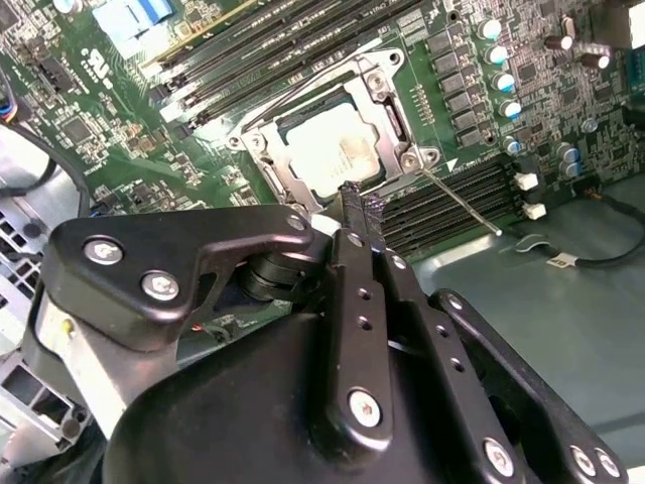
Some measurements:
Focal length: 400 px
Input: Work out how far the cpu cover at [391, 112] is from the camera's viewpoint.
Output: Around 20.6 centimeters.
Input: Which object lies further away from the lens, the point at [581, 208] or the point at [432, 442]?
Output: The point at [581, 208].
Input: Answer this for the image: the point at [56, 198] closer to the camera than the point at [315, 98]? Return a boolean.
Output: False
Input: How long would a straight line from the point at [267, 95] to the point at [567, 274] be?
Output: Around 17.7 centimeters.
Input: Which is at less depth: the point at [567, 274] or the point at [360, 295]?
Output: The point at [360, 295].
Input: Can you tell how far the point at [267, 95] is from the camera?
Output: Around 20.4 centimeters.
